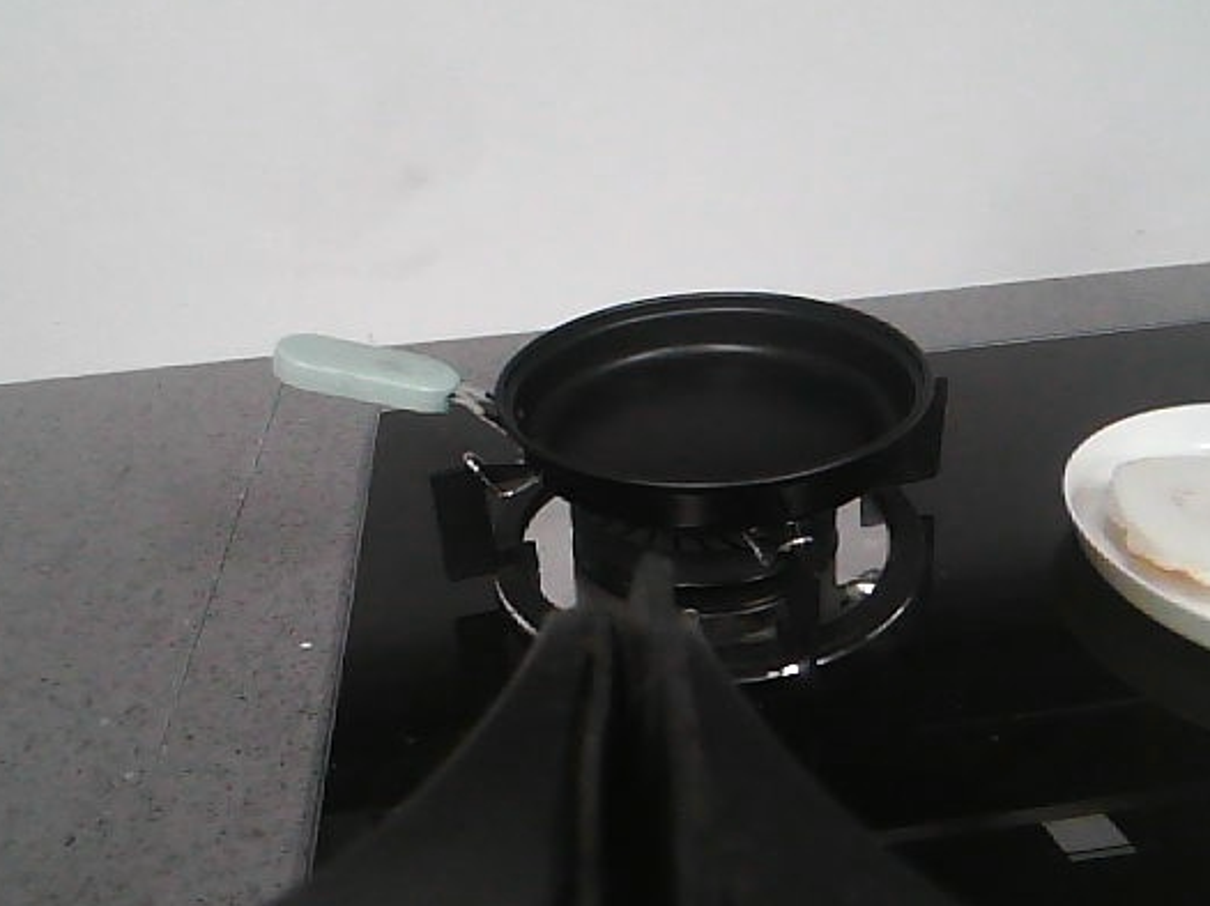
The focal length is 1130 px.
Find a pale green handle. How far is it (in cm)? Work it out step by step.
Pixel: (371, 373)
Edges: (274, 354), (454, 390)
Apparent size = √((454 − 274)² + (390 − 354)²) = 184 px
Actual size ≈ 6.3 cm
Distance from the camera = focal length × actual size / apparent size = 1130 × 6.3 / 184 = 38.7 cm
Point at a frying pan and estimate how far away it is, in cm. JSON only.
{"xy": [709, 408], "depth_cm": 46.8}
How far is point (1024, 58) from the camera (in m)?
0.670
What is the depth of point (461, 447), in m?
0.571
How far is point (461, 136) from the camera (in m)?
0.651
